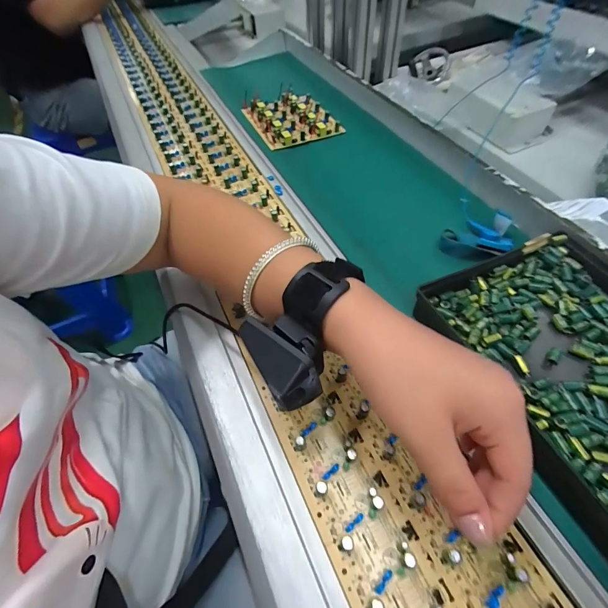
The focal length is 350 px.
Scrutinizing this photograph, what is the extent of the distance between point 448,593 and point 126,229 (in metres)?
0.317

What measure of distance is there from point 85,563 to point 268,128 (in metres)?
0.536

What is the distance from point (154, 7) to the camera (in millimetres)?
1088

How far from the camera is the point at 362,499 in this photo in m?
0.249

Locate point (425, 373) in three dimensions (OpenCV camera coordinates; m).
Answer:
(0.064, 0.037, 0.184)

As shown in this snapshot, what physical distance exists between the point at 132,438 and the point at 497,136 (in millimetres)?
770

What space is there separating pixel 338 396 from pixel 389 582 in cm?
12.5

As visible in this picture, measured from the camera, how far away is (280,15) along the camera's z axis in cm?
119.7

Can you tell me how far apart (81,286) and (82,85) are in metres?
0.640

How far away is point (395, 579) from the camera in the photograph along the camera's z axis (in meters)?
0.222

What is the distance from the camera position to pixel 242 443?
26.3cm

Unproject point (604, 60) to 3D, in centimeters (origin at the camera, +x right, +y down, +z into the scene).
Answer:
(54.7, -44.3, 63.6)

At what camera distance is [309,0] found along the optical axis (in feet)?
2.822

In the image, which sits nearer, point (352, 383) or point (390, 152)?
point (352, 383)

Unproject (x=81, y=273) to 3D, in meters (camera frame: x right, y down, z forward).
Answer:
(-0.158, -0.021, 0.248)

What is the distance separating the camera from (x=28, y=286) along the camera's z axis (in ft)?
0.768

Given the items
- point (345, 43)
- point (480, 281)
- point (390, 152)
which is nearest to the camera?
point (480, 281)

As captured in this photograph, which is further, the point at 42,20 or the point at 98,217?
the point at 42,20

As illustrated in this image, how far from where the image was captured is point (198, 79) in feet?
2.384

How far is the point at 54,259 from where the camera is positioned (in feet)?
0.727

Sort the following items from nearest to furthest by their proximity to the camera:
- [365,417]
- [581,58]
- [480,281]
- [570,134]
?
[365,417] < [480,281] < [581,58] < [570,134]

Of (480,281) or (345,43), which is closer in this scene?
(480,281)

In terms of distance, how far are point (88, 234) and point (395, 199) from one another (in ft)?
1.219
